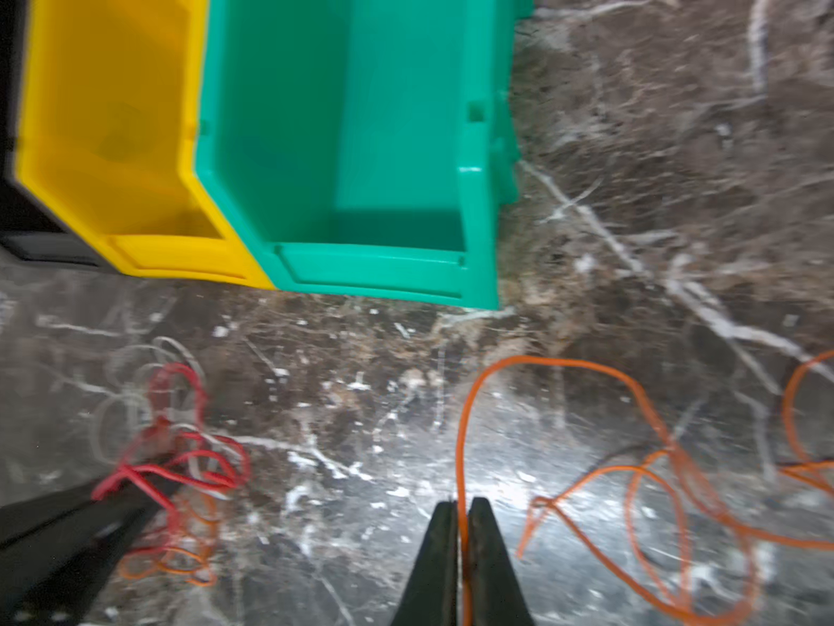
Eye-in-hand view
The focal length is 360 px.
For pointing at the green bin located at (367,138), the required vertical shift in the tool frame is up.
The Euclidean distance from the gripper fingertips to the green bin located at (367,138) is 19 cm.
